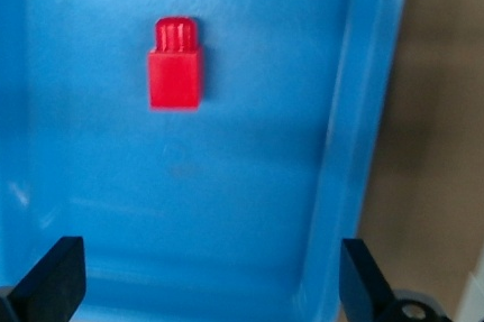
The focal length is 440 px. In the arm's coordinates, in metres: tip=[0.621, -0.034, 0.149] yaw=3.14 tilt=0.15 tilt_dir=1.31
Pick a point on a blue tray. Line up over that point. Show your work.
Blue tray: pixel (0, 107)
Spot straight below the gripper: (232, 137)
Error right in the picture ≈ -0.153 m
Error up in the picture ≈ 0.031 m
Picture right, in the arm's axes = (cos(yaw), sin(yaw)) = (cos(3.14), sin(3.14)) = (-1.000, 0.002)
Picture up, in the arm's axes = (-sin(yaw), cos(yaw)) = (-0.002, -1.000)
Move = error right · picture right + error up · picture up = -0.153 · (-1.000, 0.002) + 0.031 · (-0.002, -1.000) = (0.153, -0.031) m
Goal = tip + move = (0.621, -0.034) + (0.153, -0.031) = (0.774, -0.065) m
Distance to move = √(0.153² + (-0.031)²) = 0.156 m
Lined up before moving (within 0.02 m)? 0.156 ≥ 0.02, so no
